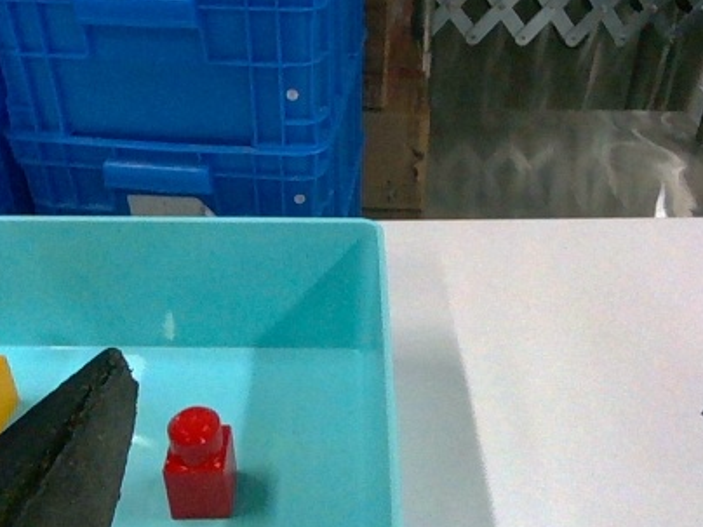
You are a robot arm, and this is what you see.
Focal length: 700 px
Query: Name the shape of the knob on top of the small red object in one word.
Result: Round
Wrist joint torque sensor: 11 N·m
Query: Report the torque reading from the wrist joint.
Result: The wrist joint torque reads 11 N·m.
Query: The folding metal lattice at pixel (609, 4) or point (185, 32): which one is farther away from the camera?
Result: The folding metal lattice at pixel (609, 4).
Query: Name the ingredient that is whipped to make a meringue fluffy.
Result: Egg whites
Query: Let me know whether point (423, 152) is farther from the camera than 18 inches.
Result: Yes.
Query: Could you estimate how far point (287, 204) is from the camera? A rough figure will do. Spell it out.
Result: Twenty-seven inches.
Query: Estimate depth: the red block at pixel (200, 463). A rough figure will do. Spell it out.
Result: Fourteen inches.
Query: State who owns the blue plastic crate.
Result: Can't tell from the photo
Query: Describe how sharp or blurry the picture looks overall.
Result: Slightly soft and grainy
